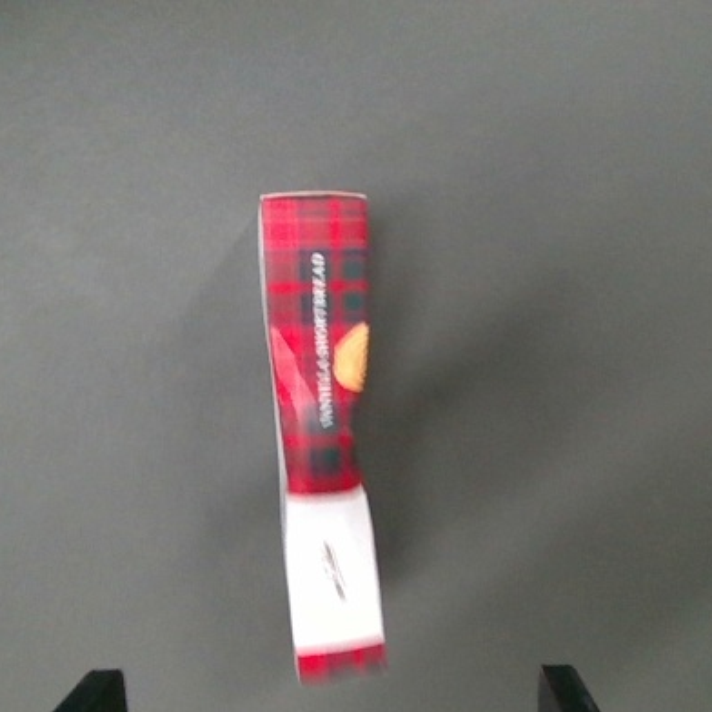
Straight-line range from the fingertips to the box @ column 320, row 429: 14.3cm.
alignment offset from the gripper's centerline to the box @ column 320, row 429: Left 1.1cm, up 3.7cm.
